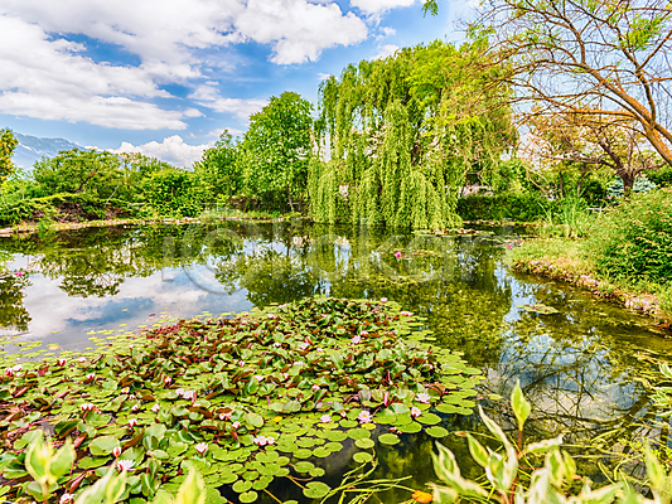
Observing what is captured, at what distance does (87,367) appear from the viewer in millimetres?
2772

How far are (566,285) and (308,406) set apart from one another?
502 centimetres

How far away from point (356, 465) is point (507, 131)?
5383mm

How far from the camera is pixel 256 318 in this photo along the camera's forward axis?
4020 mm

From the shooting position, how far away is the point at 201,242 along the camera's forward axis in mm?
11008

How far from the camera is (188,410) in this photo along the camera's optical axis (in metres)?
2.11

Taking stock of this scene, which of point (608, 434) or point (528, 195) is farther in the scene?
point (528, 195)

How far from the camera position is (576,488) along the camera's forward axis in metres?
1.67

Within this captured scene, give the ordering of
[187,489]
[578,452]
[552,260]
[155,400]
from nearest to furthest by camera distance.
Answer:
[187,489]
[578,452]
[155,400]
[552,260]

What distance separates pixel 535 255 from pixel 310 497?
6.75m

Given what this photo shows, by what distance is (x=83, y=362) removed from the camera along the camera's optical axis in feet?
9.47

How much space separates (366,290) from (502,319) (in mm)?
1956

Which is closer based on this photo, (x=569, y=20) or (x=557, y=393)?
(x=557, y=393)

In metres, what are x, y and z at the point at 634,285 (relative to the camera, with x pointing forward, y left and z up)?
(4.61, -3.96, -0.44)

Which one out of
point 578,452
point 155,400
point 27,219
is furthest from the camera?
point 27,219

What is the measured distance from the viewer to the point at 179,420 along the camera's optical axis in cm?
204

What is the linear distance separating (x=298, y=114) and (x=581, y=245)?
18.5m

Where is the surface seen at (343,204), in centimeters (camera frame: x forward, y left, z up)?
(1555, -34, 209)

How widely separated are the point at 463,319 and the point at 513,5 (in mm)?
4043

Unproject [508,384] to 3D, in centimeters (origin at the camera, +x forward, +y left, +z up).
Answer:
(264, -130, -100)

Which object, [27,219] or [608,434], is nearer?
[608,434]

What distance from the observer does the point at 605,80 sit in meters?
4.53

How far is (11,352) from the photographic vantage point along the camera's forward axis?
320cm
